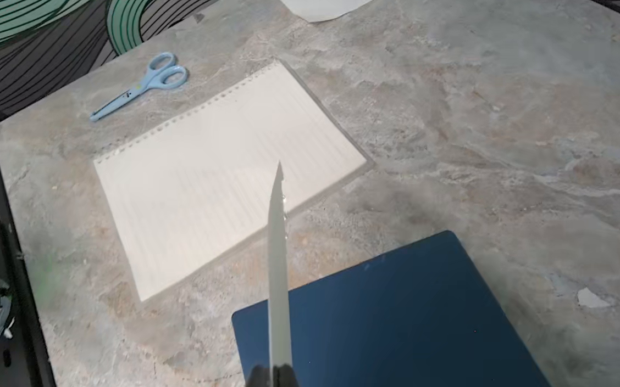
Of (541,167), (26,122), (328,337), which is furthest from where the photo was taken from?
(26,122)

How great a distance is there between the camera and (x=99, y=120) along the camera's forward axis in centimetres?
43.6

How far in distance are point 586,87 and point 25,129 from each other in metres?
0.672

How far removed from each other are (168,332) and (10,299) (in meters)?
0.157

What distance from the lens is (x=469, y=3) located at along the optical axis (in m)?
0.532

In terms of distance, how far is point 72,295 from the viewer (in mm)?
331

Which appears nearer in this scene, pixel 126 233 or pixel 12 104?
pixel 126 233

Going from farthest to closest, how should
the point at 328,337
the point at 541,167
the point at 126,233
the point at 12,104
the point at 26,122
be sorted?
the point at 12,104 > the point at 26,122 > the point at 541,167 > the point at 126,233 > the point at 328,337

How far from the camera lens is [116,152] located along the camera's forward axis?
1.330ft

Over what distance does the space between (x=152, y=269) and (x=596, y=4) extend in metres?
0.619

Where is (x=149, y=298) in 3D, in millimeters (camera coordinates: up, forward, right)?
(-91, 330, -149)

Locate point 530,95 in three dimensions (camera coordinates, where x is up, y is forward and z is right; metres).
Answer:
(0.104, 0.448, 0.241)

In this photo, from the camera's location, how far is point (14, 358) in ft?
0.966

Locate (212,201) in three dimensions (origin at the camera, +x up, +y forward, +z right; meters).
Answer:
(-0.007, 0.376, -0.103)

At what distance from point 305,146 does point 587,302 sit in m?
0.272

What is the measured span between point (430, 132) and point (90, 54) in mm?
495

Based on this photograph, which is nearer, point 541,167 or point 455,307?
point 455,307

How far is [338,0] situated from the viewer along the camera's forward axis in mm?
542

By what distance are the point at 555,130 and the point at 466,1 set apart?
21.8 cm

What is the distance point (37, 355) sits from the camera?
30.6 cm

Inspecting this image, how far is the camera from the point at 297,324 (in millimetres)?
320

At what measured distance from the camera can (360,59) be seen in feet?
1.573

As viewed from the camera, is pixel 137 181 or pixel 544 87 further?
pixel 544 87
